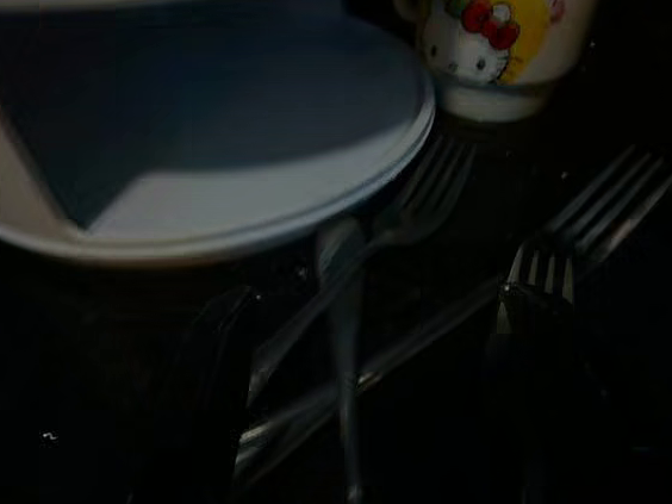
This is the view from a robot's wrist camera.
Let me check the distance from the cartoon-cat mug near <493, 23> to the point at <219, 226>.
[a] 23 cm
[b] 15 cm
b
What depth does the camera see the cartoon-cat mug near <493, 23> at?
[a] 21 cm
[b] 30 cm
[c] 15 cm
a
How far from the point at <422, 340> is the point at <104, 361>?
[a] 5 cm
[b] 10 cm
b
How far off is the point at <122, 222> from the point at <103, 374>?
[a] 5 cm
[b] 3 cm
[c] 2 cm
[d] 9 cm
a
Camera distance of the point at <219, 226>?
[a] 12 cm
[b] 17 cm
b
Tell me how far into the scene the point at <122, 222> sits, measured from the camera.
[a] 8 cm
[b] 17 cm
b
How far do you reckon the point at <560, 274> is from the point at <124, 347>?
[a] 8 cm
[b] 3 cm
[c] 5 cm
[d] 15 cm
d
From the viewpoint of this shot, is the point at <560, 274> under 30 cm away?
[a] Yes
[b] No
a
